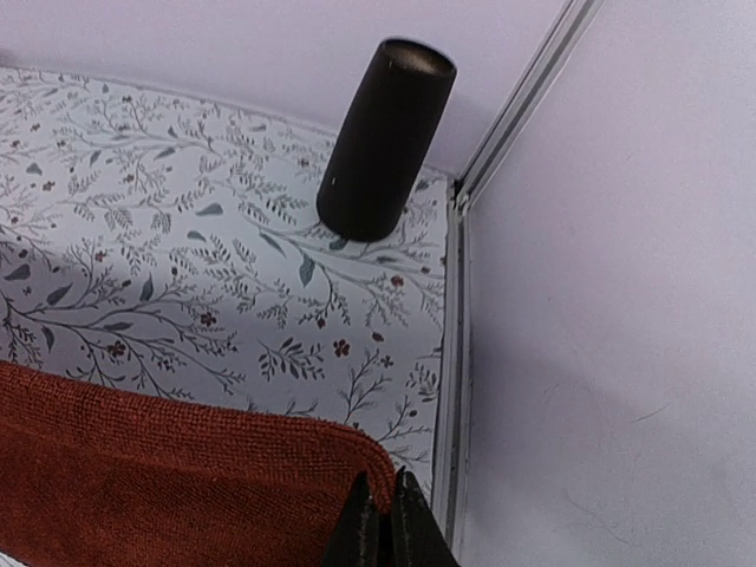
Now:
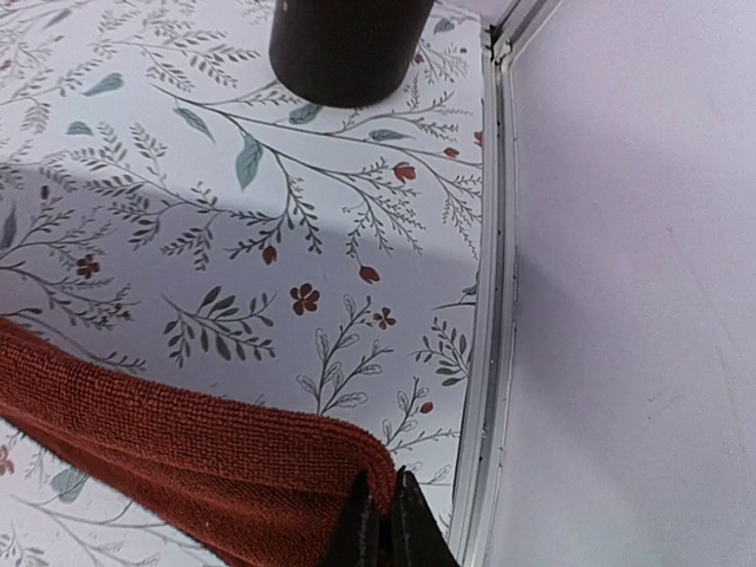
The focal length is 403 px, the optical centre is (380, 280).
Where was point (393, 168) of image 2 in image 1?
[391, 279]
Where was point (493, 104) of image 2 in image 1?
[455, 238]
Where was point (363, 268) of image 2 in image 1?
[374, 334]
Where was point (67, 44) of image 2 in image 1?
[178, 175]
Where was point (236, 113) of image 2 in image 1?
[297, 241]
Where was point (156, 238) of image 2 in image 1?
[253, 308]
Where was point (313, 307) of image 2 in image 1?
[346, 353]
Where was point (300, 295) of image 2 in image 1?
[339, 346]
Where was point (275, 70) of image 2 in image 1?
[320, 215]
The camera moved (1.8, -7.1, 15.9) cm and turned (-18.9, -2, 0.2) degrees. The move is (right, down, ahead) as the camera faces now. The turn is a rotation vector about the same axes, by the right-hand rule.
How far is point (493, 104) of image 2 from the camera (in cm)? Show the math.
Same point in image 1: (455, 238)
Lens distortion: too large to triangulate
Estimated depth ≈ 30.7 cm
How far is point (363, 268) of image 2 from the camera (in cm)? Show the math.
Same point in image 1: (374, 334)
Lens distortion: small
With the camera's turn undone = (374, 334) rotated by (18.9, 2, -0.2) degrees = (388, 200)
Parallax in y = 200 - 268 = -68 px
Pixels from centre = 200 - 280 = -80 px
Depth = (focal length × move down - pixels from centre × move ahead) / parallax = (403 × (-7.1) - (-80) × 15.9) / (-68) = (-2861.3 - (-1272)) / (-68) = -1589.3 / (-68) = 23.4 cm
